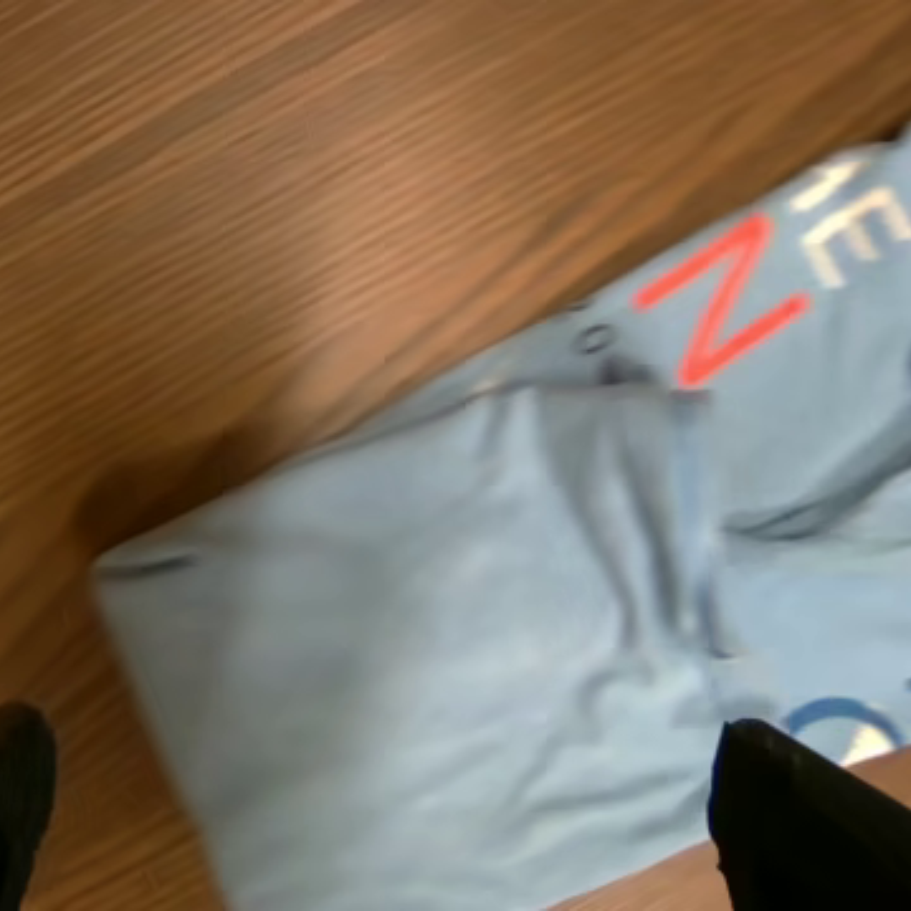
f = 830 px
* **the grey garment located at (x=454, y=631) sideways distance from gripper:** 1.0 in right.
* **TCP advance needed to reach the grey garment located at (x=454, y=631):** 7.0 in.
